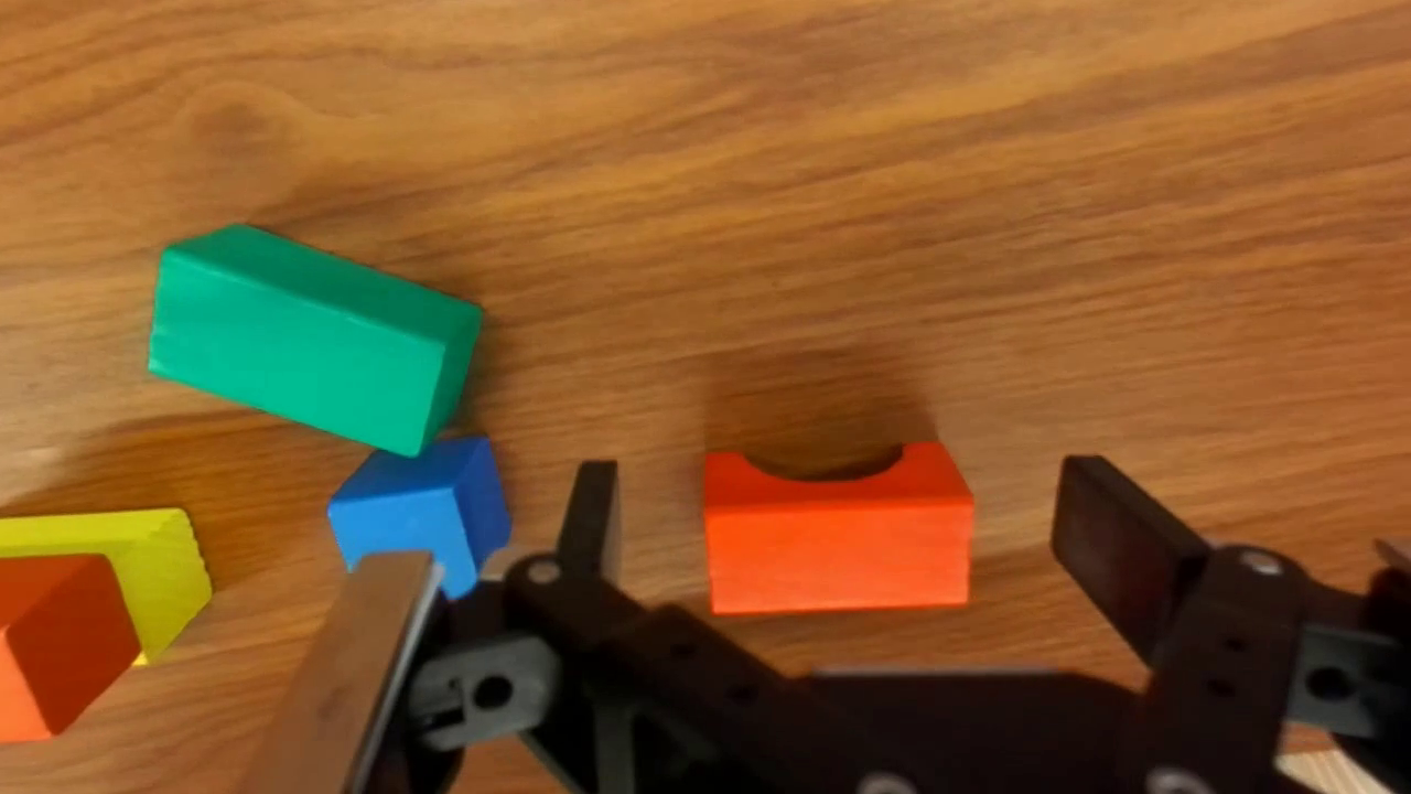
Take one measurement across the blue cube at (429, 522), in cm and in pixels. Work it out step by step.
True size ~ 4.1 cm
Edges: (337, 540), (506, 508)
Size in the image = sqrt((506 - 337)**2 + (540 - 508)**2) = 172 px
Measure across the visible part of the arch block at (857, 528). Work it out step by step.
True size ~ 6.1 cm
Edges: (704, 536), (973, 522)
Size in the image = sqrt((973 - 704)**2 + (536 - 522)**2) = 269 px
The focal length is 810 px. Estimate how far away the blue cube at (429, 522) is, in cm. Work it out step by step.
Distance = focal length * true size / size in the image = 810 * 4.1 / 172 = 19.3 cm
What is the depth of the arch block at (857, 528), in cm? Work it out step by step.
Distance = focal length * true size / size in the image = 810 * 6.1 / 269 = 18.4 cm
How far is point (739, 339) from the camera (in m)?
0.198
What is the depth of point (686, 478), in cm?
21.2
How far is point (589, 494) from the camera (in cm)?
14.4
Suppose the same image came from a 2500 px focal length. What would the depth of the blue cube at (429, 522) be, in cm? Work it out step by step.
Distance = focal length * true size / size in the image = 2500 * 4.1 / 172 = 59.6 cm
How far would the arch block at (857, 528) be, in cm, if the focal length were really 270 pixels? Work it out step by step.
Distance = focal length * true size / size in the image = 270 * 6.1 / 269 = 6.1 cm
